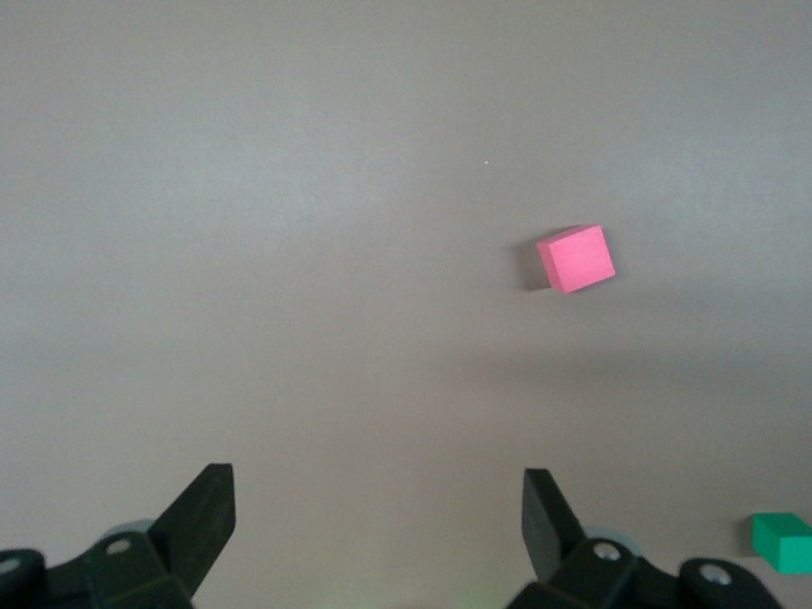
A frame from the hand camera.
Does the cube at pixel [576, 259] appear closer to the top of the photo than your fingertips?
Yes.
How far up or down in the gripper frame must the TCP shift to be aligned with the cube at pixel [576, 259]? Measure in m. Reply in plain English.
The gripper's vertical error to the cube at pixel [576, 259], expressed in its own frame, is 0.08 m up.
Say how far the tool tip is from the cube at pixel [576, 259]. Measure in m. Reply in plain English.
Right now, the cube at pixel [576, 259] is 0.44 m from the gripper tips.
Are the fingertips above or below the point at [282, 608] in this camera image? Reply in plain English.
The fingertips appear above the point at [282, 608] in the camera image.
